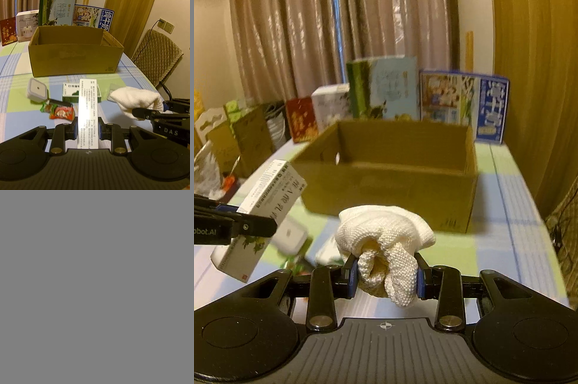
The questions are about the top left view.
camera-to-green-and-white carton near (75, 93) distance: 31 cm
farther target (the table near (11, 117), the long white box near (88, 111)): the table
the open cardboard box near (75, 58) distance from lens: 35 cm
